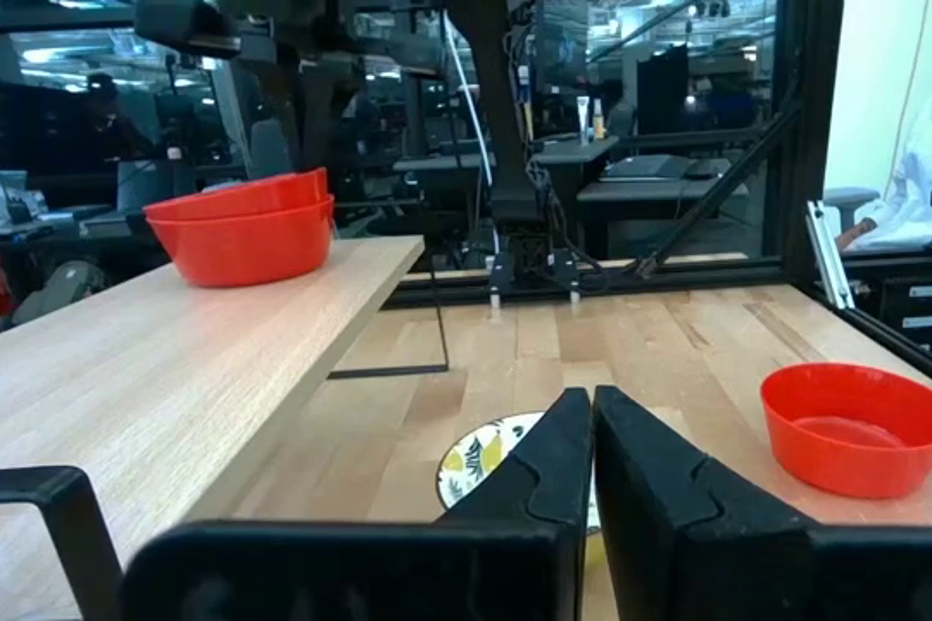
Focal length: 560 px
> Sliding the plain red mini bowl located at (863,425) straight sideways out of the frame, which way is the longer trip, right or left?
Left
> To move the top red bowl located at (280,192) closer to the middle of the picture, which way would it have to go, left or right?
Right
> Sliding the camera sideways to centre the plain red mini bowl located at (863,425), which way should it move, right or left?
Right
